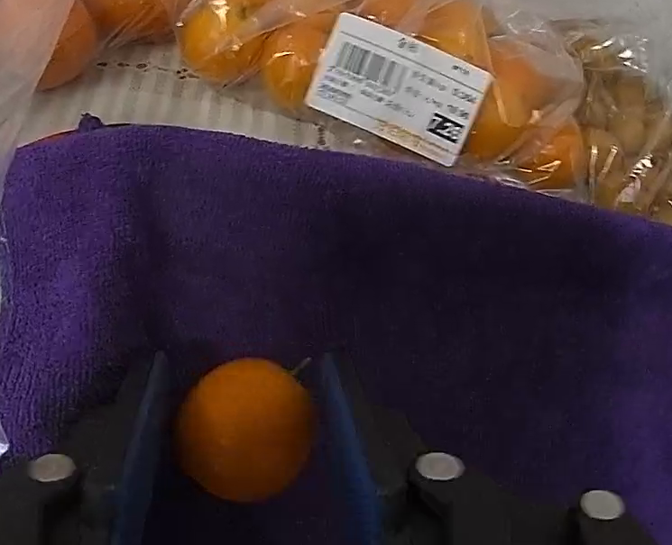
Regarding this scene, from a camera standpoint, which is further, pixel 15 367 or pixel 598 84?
pixel 598 84

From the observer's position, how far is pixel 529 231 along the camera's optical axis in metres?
0.162

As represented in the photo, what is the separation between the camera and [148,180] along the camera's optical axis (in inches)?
4.90

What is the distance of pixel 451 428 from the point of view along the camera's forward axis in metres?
0.153

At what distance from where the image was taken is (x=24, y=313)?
4.01 inches

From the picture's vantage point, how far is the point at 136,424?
0.082 m

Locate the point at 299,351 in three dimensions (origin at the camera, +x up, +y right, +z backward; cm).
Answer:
(-2.1, -0.9, -14.4)

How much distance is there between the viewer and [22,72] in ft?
0.393

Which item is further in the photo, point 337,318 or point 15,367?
point 337,318

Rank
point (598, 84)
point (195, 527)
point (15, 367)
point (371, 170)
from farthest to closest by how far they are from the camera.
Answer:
point (598, 84) → point (371, 170) → point (195, 527) → point (15, 367)

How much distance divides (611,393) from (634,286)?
0.130ft

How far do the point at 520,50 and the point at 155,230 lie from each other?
0.522 ft

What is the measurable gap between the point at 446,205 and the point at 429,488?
96mm

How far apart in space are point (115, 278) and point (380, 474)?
0.071m

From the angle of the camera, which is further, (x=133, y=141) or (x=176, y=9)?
(x=176, y=9)

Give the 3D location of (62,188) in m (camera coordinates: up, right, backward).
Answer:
(0.019, -0.062, -0.115)

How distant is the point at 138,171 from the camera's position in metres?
0.123

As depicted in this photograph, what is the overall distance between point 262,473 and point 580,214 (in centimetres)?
12.4

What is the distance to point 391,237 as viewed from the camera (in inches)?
5.97

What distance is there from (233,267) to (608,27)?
206 mm

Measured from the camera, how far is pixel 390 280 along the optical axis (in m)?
0.155

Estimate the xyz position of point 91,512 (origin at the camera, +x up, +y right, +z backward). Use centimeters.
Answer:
(-3.4, -3.2, -6.5)

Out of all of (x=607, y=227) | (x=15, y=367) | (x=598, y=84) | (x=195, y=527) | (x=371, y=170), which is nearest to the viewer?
(x=15, y=367)
